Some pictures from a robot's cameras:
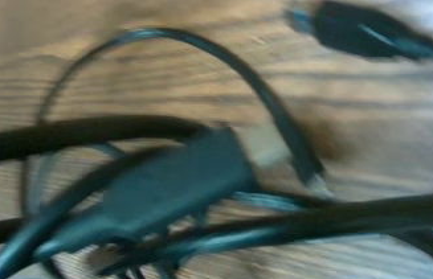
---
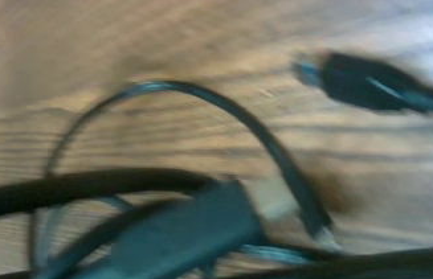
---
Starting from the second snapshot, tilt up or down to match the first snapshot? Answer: Down
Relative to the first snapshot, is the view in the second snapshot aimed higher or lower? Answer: Higher
